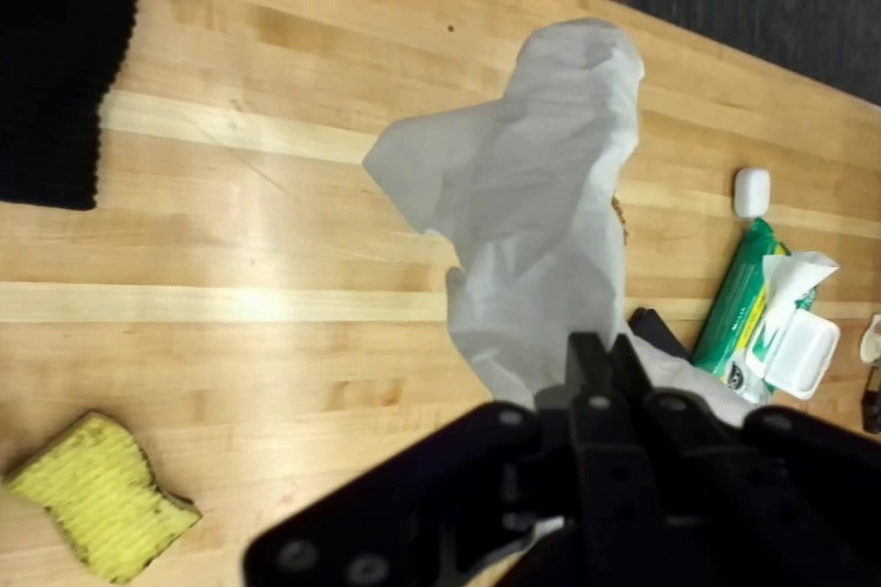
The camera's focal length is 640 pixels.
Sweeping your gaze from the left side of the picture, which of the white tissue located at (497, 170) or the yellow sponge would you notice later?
the white tissue
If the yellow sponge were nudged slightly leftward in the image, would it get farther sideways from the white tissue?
yes
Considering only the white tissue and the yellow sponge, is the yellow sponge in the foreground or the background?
the background
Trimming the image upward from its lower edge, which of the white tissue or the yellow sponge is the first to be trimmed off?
the yellow sponge
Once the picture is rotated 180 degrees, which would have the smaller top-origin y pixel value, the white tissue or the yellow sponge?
the yellow sponge
